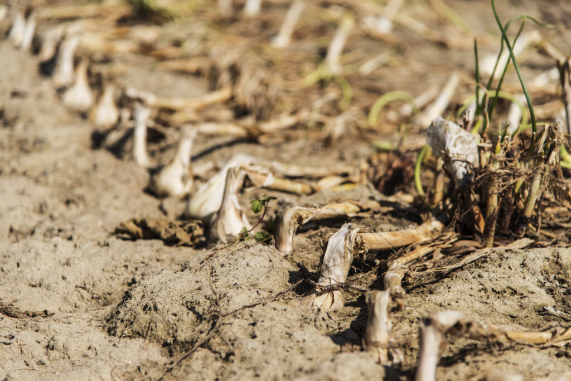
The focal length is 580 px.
- depth to the spot at (x=230, y=81): 88 centimeters
- camera-to-green shoot at pixel (x=386, y=101) distance: 85 centimeters
- the pale beige stalk at pixel (x=315, y=213) depth value: 52 centimeters
- the white papery husk at pixel (x=334, y=269) or the curled grass blade at pixel (x=419, y=168) farther away: the curled grass blade
- depth at the spot at (x=174, y=77): 92 centimeters
- depth at the spot at (x=518, y=266): 48 centimeters
- camera depth of the spot at (x=72, y=252): 53 centimeters
